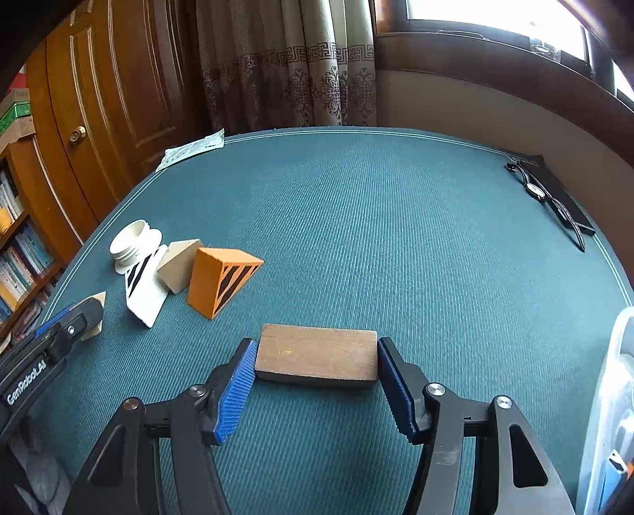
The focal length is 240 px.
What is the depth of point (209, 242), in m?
0.199
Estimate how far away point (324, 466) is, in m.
0.089
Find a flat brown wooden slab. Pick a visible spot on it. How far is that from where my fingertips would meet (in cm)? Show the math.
Where the fingertips would meet: pixel (321, 346), depth ≈ 12.9 cm
Flat brown wooden slab: pixel (316, 357), depth ≈ 11.0 cm
Forward = object depth − fingertip depth = 11.0 − 12.9 = -1.9 cm
Right of the fingertips ≈ -0.3 cm
Down from the fingertips ≈ 0.0 cm
Total distance = √(forward² + right² + down²) = √((-1.9)² + (-0.3)² + 0.0²) = 1.9 cm
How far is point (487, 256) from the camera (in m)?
0.159
